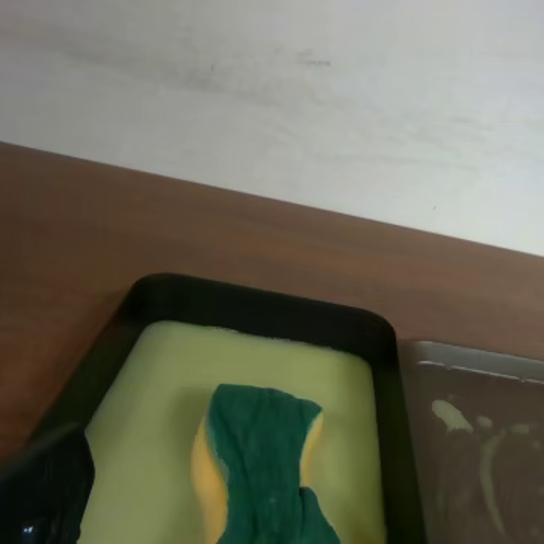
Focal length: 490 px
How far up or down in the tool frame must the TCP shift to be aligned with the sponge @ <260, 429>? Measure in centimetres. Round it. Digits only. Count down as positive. 12
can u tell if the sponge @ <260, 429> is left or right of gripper left
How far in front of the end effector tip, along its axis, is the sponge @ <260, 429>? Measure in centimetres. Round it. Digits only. 13
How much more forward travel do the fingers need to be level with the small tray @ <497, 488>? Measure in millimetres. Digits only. 146
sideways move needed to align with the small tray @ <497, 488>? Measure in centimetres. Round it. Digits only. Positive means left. -10
